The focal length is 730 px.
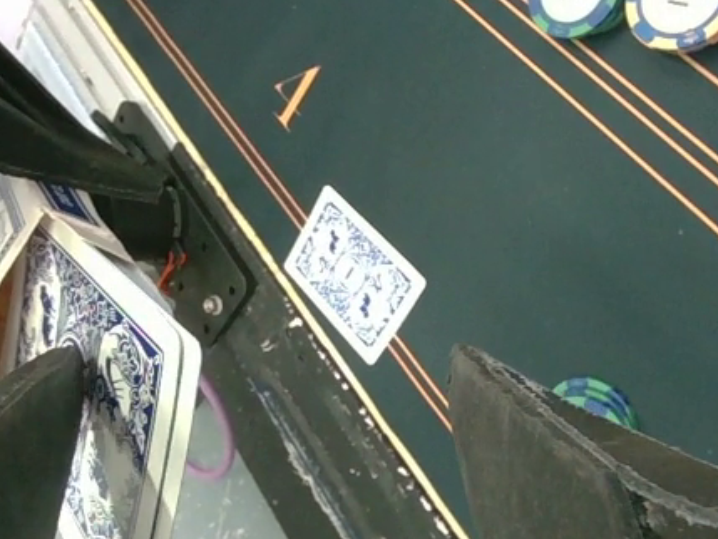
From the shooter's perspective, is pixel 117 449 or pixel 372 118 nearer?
pixel 117 449

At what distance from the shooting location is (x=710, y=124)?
11.64 inches

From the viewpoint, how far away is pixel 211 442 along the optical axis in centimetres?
50.9

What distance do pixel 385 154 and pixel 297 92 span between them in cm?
7.9

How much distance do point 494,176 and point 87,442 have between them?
0.257 metres

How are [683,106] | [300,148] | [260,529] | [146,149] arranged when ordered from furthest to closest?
1. [146,149]
2. [260,529]
3. [300,148]
4. [683,106]

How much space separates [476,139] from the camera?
36.2cm

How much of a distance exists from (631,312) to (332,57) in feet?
0.700

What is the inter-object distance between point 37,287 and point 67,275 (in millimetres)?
18

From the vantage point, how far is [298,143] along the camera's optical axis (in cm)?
44.0

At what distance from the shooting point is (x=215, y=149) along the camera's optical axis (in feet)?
1.614

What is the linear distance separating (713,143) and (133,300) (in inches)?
9.77

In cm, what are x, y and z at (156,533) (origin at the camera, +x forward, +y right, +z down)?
(12.0, -3.5, 4.5)

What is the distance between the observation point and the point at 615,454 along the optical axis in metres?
0.094

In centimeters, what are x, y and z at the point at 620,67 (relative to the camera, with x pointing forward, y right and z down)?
(31.6, 10.7, -8.4)

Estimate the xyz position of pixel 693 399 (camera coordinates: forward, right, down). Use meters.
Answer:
(0.307, 0.132, 0.052)

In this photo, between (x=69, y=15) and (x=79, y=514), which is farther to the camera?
(x=69, y=15)

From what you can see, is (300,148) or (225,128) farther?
(225,128)

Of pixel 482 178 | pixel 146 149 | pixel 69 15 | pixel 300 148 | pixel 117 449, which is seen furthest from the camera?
pixel 69 15

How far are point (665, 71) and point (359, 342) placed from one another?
20.6 cm

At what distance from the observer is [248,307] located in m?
0.479

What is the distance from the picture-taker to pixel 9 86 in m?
0.174

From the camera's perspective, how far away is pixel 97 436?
13.9 cm
